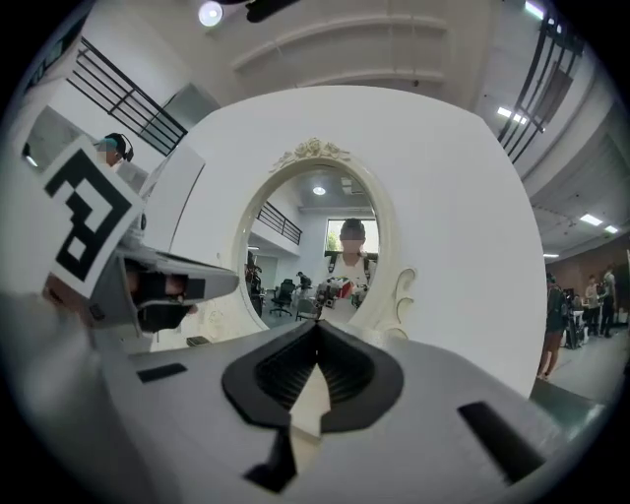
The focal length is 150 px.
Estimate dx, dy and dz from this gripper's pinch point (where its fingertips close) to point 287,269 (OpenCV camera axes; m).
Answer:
(-0.080, 0.011, 0.326)

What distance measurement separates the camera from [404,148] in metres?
0.40

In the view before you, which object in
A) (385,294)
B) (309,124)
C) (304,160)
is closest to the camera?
(385,294)

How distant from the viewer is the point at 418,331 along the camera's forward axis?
0.27 m

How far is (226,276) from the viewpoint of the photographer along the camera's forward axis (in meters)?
0.13

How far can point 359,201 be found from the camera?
0.41 m

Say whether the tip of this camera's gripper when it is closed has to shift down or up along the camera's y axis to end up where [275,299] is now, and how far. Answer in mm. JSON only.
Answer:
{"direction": "down", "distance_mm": 101}

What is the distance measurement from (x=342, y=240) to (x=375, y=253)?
9.8 centimetres

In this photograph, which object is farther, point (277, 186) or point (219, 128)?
point (219, 128)

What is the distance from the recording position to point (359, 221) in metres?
0.40

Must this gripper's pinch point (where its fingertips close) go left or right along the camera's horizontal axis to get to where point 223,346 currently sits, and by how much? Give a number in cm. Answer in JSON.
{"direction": "left", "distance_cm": 4.3}

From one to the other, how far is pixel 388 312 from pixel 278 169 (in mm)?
558

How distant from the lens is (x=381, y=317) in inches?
11.22

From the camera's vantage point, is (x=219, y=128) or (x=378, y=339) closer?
(x=378, y=339)

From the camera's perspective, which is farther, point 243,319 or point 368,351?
point 243,319

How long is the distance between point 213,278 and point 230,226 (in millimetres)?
453

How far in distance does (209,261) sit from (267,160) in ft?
1.56

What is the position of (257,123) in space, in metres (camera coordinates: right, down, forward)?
(-0.394, -0.820, 0.769)

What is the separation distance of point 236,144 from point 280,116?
32.3 cm

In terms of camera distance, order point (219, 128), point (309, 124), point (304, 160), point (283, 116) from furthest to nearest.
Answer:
point (219, 128) > point (283, 116) > point (309, 124) > point (304, 160)

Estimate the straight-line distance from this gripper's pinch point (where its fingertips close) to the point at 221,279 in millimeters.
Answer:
88

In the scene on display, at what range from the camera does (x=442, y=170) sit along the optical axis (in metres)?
0.35

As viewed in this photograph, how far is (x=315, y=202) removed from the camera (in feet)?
1.53

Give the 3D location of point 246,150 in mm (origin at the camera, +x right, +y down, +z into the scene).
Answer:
(-383, -531, 676)

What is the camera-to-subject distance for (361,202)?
405mm

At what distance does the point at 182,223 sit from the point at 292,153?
0.84 meters

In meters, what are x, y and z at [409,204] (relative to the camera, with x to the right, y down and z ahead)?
(0.252, -0.118, 0.355)
